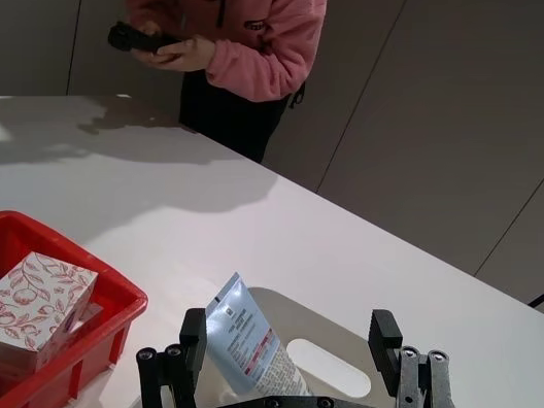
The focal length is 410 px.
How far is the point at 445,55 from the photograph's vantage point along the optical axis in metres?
1.70

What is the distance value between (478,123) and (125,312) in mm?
1768

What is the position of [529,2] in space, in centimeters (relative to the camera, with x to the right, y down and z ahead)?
(95.8, -75.1, 152.5)

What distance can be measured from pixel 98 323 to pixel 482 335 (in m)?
0.59

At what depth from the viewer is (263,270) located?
0.60 meters

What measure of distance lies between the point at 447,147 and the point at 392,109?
299 mm

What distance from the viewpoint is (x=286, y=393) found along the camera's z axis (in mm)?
313

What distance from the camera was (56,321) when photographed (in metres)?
0.30

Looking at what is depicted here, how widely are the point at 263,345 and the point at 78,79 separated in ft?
4.99

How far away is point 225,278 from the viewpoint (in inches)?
22.00

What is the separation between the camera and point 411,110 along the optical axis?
182.5 centimetres

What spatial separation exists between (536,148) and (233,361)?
5.960 feet

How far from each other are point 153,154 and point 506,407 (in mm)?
720

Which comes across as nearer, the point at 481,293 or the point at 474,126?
the point at 481,293

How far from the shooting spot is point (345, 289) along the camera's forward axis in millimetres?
640

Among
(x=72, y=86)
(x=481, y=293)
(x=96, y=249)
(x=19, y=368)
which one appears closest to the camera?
(x=19, y=368)

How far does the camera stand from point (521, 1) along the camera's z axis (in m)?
1.53

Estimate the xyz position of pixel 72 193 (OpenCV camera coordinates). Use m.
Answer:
(-0.303, -0.016, 0.608)

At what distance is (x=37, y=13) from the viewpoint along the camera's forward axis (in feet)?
4.31

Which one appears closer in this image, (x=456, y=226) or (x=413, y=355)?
(x=413, y=355)

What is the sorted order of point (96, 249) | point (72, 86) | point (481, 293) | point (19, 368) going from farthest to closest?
point (72, 86)
point (481, 293)
point (96, 249)
point (19, 368)

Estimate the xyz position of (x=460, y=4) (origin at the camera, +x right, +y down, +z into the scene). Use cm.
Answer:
(74.4, -78.9, 161.5)

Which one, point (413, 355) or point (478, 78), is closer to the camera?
point (413, 355)
